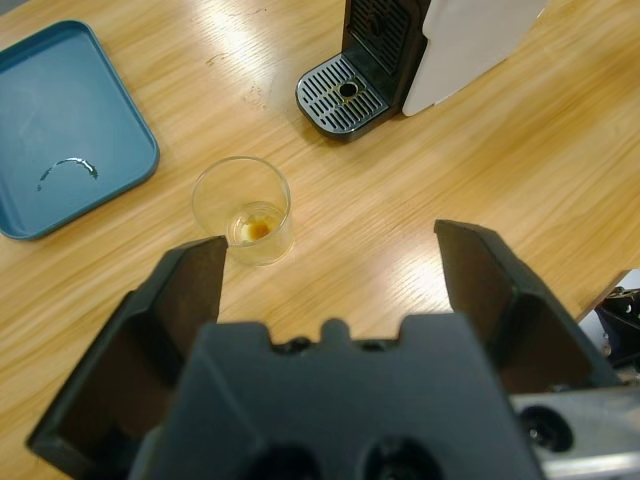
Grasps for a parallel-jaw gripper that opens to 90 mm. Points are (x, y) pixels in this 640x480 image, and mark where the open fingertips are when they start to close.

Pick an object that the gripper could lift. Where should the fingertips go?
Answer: [[195, 233], [295, 185]]

